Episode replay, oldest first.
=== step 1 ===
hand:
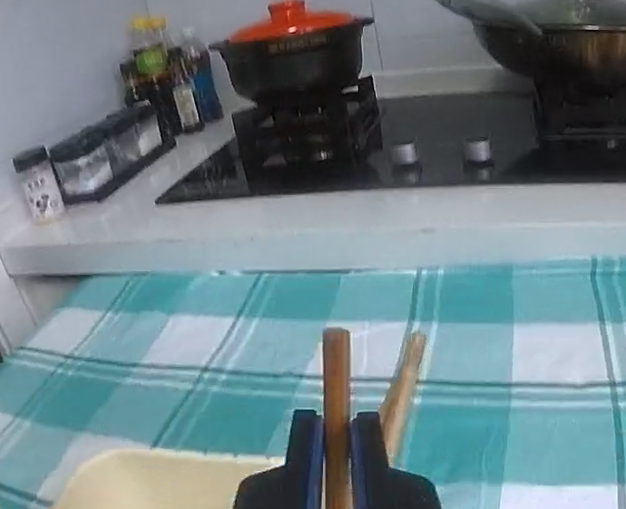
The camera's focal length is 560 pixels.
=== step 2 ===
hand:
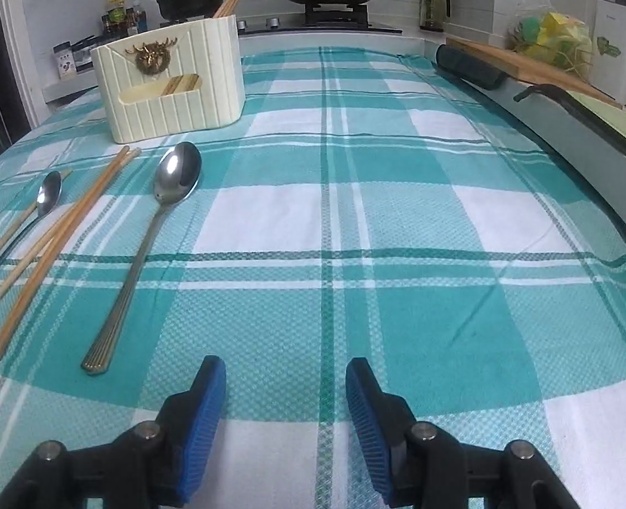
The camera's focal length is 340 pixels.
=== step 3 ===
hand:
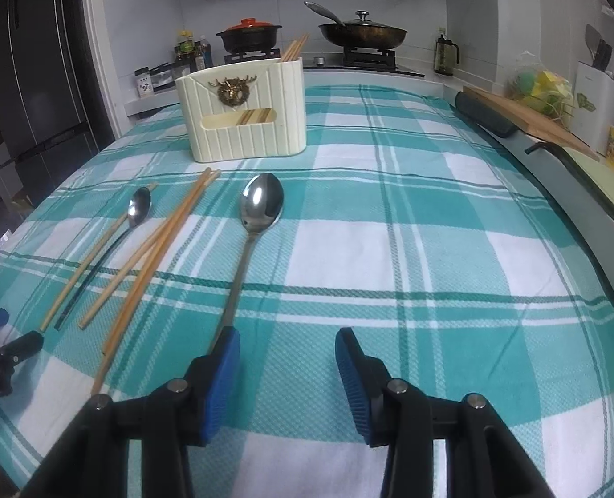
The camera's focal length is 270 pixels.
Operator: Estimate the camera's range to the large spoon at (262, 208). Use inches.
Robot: 9.0 in.
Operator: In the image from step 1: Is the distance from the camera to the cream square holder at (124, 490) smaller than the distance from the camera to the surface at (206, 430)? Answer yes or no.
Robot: Yes.
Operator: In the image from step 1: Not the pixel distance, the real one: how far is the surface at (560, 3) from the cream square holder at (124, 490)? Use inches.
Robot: 28.1 in.
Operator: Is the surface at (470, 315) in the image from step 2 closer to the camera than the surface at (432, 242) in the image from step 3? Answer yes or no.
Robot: Yes.
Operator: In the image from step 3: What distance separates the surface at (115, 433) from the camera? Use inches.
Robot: 2.0 in.
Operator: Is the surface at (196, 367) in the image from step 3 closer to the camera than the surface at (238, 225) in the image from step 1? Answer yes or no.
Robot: Yes.
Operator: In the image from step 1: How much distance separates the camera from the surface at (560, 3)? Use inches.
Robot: 24.5 in.
